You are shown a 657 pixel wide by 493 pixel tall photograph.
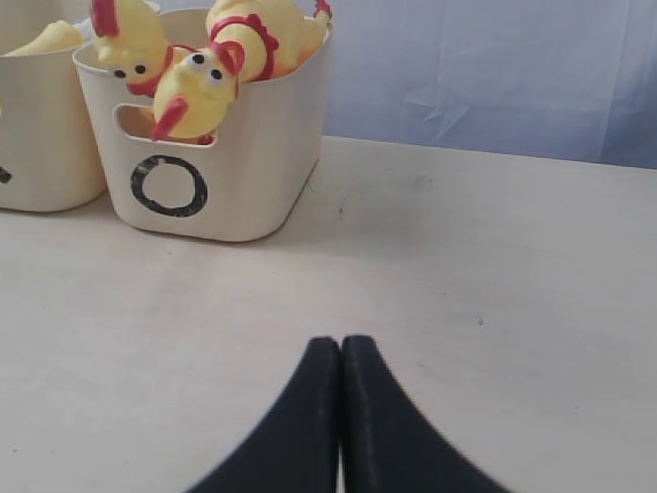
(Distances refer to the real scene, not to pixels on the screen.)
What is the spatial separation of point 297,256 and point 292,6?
206 millimetres

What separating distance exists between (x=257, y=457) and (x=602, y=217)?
0.55 meters

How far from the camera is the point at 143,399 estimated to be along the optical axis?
1.144 ft

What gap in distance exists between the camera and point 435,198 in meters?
0.57

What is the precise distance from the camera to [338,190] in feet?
1.89

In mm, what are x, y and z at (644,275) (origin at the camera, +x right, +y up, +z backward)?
(261, -24, -469)

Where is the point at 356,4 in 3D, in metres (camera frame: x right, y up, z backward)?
(0.037, 0.316, -0.730)

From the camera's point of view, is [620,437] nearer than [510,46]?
Yes

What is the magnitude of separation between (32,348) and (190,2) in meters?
0.58

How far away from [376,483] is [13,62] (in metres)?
0.47

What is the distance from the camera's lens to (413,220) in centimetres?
53.2

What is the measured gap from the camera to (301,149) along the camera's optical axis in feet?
1.69

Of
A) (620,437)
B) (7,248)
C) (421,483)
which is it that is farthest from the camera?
(7,248)

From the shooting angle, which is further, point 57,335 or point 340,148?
point 340,148

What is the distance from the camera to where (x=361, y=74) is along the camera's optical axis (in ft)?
2.56

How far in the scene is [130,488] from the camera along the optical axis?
30.1 cm

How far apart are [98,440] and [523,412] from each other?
0.809ft

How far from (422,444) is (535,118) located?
743 millimetres

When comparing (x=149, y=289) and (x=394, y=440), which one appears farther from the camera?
(x=149, y=289)

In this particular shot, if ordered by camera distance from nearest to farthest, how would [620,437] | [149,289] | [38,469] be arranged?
[38,469] → [620,437] → [149,289]

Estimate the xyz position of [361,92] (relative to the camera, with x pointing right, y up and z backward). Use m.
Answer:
(0.047, 0.218, -0.796)

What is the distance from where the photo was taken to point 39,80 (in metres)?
0.44

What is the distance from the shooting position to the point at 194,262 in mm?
465
